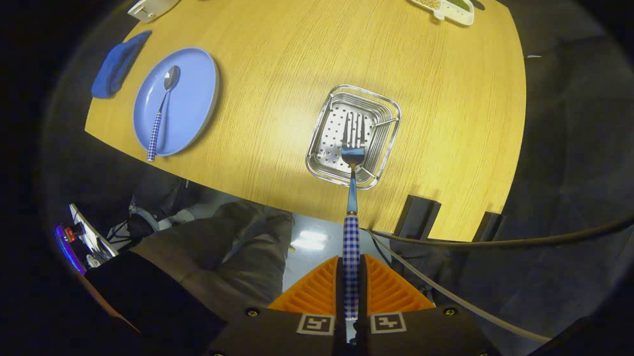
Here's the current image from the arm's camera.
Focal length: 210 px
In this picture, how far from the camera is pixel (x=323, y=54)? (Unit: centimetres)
26.8
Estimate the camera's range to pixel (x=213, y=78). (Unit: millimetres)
268
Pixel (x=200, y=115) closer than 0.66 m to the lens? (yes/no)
yes
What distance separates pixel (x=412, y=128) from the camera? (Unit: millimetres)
281
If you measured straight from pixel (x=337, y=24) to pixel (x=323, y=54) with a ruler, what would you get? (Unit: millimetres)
76
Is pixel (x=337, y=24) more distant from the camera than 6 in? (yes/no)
yes
